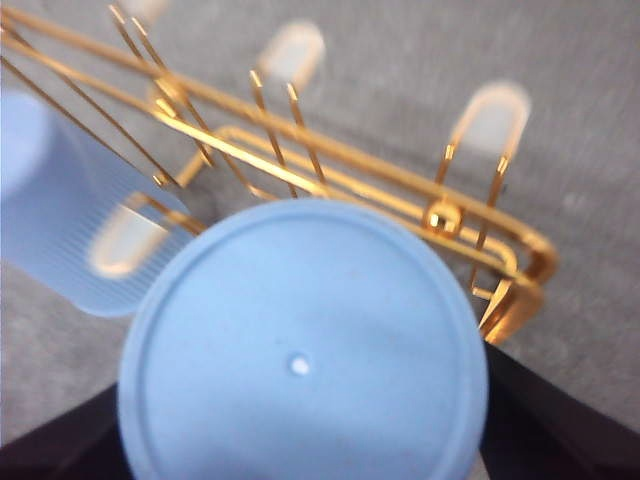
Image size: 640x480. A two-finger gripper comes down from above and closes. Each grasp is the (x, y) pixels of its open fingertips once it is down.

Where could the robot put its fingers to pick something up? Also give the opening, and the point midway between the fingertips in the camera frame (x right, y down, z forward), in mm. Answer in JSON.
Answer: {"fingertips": [[83, 116], [122, 81]], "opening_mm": 42, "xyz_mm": [-183, -114, 368]}

